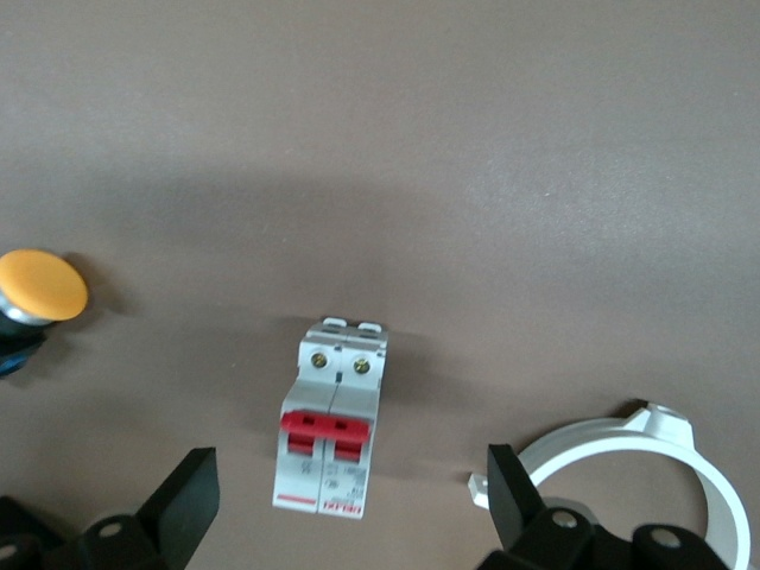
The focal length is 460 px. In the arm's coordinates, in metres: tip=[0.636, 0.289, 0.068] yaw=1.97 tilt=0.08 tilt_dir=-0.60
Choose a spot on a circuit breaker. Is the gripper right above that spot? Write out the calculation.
Circuit breaker: pixel (333, 419)
Spot straight below the gripper: (354, 446)
Error right in the picture ≈ -0.007 m
Error up in the picture ≈ 0.011 m
Picture right, in the arm's axes = (cos(yaw), sin(yaw)) = (cos(1.97), sin(1.97)) = (-0.389, 0.921)
Picture up, in the arm's axes = (-sin(yaw), cos(yaw)) = (-0.921, -0.389)
Move = error right × picture right + error up × picture up = -0.007 × (-0.389, 0.921) + 0.011 × (-0.921, -0.389) = (-0.007, -0.011) m
New position = tip + move = (0.636, 0.289) + (-0.007, -0.011) = (0.629, 0.278) m
Distance to move = √((-0.007)² + (-0.011)²) = 0.013 m
Lined up (within 0.02 m)? 0.013 < 0.02, so yes
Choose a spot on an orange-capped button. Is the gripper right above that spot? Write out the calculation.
Orange-capped button: pixel (42, 287)
Spot straight below the gripper: (354, 446)
Error right in the picture ≈ -0.151 m
Error up in the picture ≈ 0.053 m
Picture right, in the arm's axes = (cos(yaw), sin(yaw)) = (cos(1.97), sin(1.97)) = (-0.389, 0.921)
Picture up, in the arm's axes = (-sin(yaw), cos(yaw)) = (-0.921, -0.389)
Move = error right × picture right + error up × picture up = -0.151 × (-0.389, 0.921) + 0.053 × (-0.921, -0.389) = (0.010, -0.160) m
New position = tip + move = (0.636, 0.289) + (0.010, -0.160) = (0.646, 0.129) m
Distance to move = √(0.010² + (-0.160)²) = 0.160 m
Lined up (within 0.02 m)? 0.160 ≥ 0.02, so no
